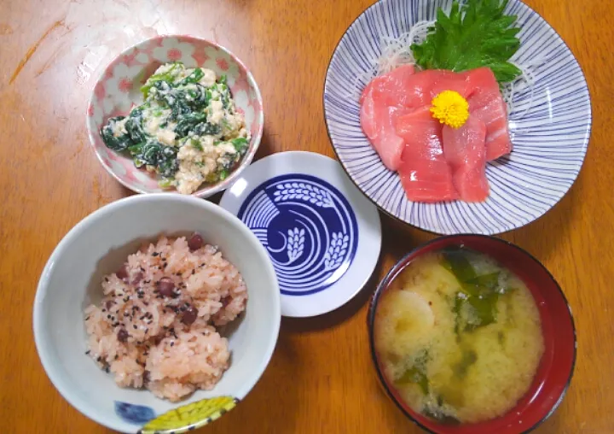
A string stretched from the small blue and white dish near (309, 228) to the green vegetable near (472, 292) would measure 11.0 cm.
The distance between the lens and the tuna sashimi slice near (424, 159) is 49.1 cm.
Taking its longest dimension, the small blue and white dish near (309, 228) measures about 10.4 cm.
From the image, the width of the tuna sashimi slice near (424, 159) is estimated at 2.8 cm.
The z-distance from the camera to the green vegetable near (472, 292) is 45.4 cm.
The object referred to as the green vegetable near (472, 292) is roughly 4.8 cm long.
